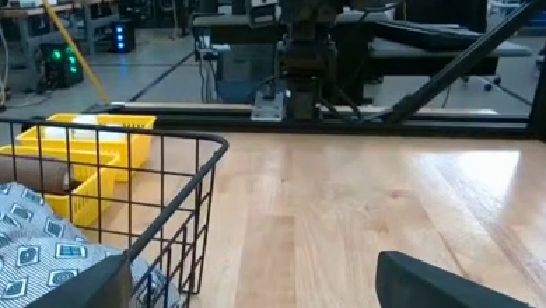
If you measured from the camera, how much farther would the point at <97, 121> be than the point at <403, 291>? Answer in cm. No need to be exact. Just the number. 52
If you measured from the camera, how much farther would the point at <226, 88> be than the point at <342, 122>? Answer in cm. No need to be exact. Just the number. 54
If you measured from the camera, how much farther would the point at <115, 7> be than the point at <420, 95>? Answer in cm. No need to be exact. Just the number. 511
